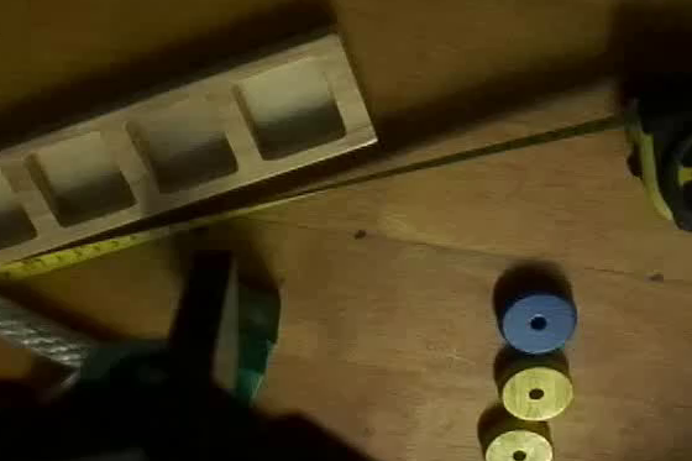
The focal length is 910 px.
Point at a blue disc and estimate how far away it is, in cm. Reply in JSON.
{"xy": [540, 313], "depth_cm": 43.1}
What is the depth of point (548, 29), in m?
0.376
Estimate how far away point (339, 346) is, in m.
0.458
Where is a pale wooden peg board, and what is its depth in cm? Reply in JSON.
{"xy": [261, 119], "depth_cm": 39.8}
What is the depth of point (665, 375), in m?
0.457
